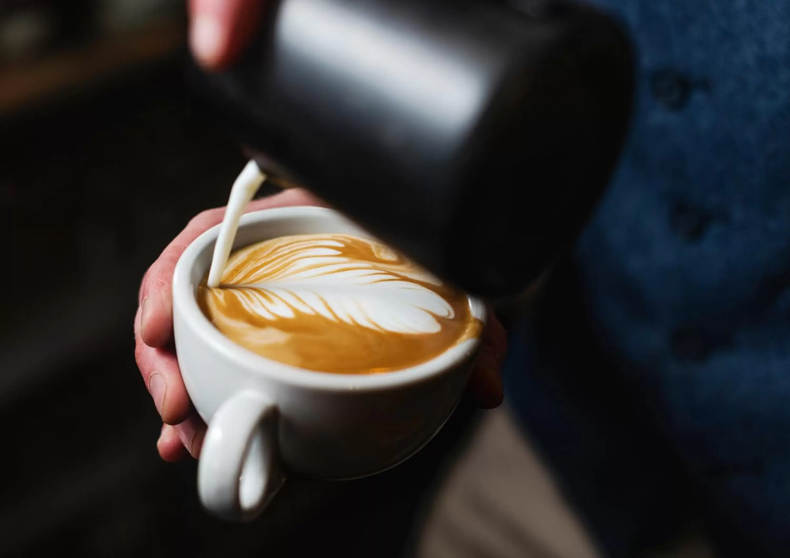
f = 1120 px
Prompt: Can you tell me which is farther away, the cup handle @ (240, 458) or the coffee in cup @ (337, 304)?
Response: the coffee in cup

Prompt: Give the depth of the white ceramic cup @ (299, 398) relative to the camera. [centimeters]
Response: 35.1cm

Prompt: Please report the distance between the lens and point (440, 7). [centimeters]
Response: 30.3cm

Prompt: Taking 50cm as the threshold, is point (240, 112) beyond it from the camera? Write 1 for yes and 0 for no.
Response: 0

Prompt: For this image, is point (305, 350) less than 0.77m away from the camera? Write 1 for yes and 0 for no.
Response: 1

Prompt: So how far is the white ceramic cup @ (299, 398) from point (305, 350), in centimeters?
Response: 2.8cm

